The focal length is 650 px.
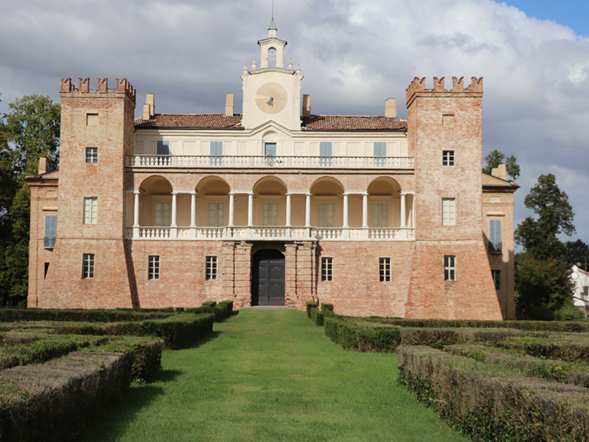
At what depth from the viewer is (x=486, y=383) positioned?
8.71 metres

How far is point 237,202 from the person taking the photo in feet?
148

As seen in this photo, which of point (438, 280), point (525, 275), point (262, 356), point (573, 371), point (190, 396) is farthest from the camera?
point (525, 275)

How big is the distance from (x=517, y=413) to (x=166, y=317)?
17.4 m

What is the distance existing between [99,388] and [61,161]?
3385 cm

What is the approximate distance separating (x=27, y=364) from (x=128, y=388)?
240 cm

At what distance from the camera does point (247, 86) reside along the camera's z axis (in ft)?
148

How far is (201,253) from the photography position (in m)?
41.4

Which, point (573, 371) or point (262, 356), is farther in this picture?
point (262, 356)

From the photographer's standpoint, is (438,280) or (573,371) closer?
(573,371)

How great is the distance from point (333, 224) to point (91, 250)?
636 inches

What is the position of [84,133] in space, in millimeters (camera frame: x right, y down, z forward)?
(-13359, -5551, 40897)

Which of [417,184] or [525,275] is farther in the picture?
[525,275]

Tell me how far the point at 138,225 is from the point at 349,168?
558 inches

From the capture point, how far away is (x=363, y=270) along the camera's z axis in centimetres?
4160

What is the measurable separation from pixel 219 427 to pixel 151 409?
168cm

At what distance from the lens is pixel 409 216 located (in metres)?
44.7

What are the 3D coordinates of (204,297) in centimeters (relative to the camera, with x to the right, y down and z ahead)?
(-565, 481, 4088)

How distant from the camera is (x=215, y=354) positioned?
17.9 meters

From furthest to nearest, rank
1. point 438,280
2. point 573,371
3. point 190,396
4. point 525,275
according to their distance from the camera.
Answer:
point 525,275 → point 438,280 → point 190,396 → point 573,371

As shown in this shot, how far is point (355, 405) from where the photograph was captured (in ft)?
37.1

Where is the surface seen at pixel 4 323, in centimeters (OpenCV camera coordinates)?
(-880, 312, 1954)

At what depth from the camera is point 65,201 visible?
4059 cm
